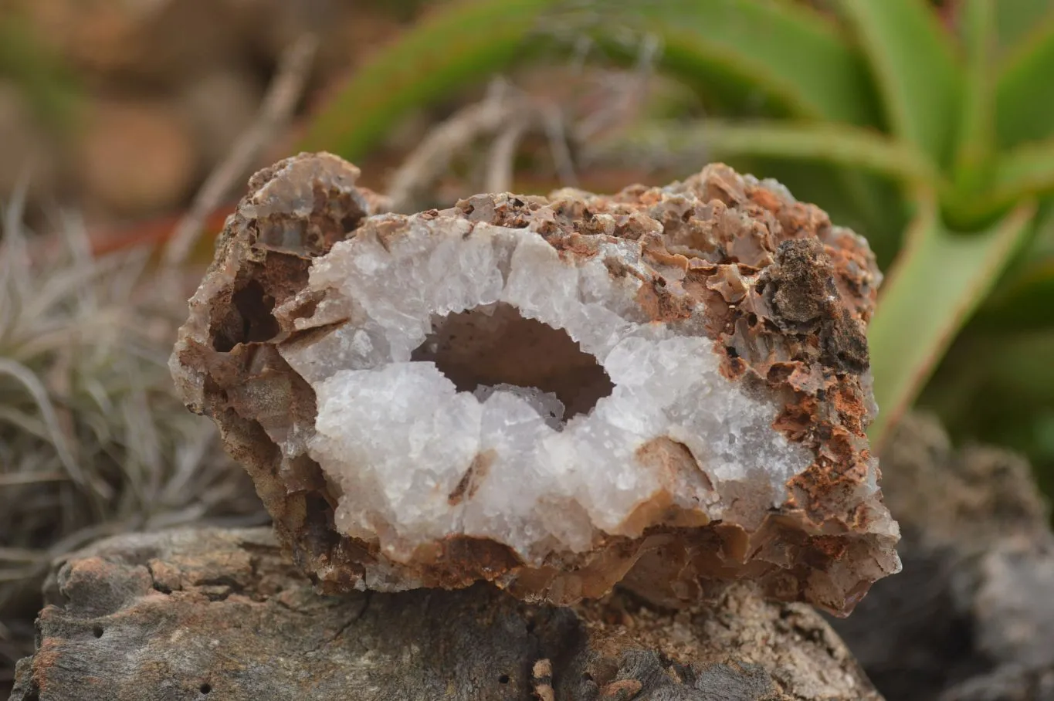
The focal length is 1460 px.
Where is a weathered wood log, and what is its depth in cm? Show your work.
Pixel: (398, 637)
Edge pixels: (43, 618), (859, 668)
Span in the image = sqrt((859 - 43)^2 + (668 - 618)^2) = 818 px
Real span: about 11.6 cm
Distance from the camera = focal length * real span / span in the image = 1460 * 11.6 / 818 = 20.7 cm
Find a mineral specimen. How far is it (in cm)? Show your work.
Pixel: (546, 386)
Edge pixels: (177, 343), (862, 423)
Span in the image = sqrt((862 - 177)^2 + (423 - 343)^2) = 690 px
Real span: about 9.2 cm
Distance from the camera = focal length * real span / span in the image = 1460 * 9.2 / 690 = 19.5 cm
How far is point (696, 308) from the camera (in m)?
0.196
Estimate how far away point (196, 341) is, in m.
0.200
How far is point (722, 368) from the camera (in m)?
0.193
